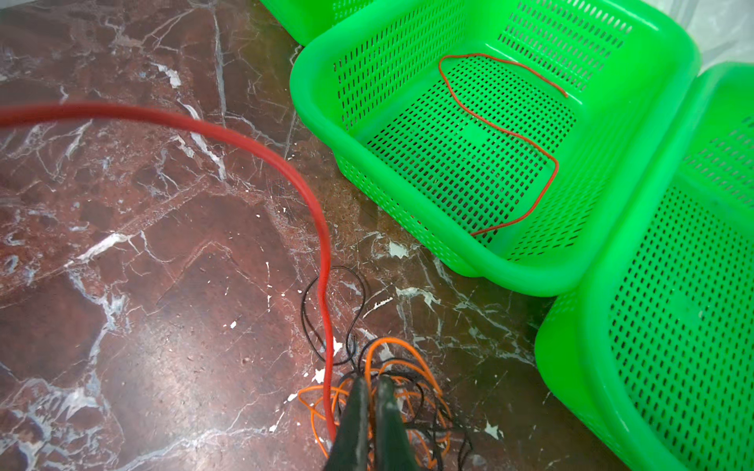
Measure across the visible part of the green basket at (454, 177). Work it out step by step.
Real size ~ 25.9 cm
Edges: (343, 20), (634, 185)
Size in the image = sqrt((634 - 343)**2 + (185 - 20)**2) = 335 px
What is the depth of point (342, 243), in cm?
26.0
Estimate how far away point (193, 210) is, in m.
0.261
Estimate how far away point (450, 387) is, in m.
0.219
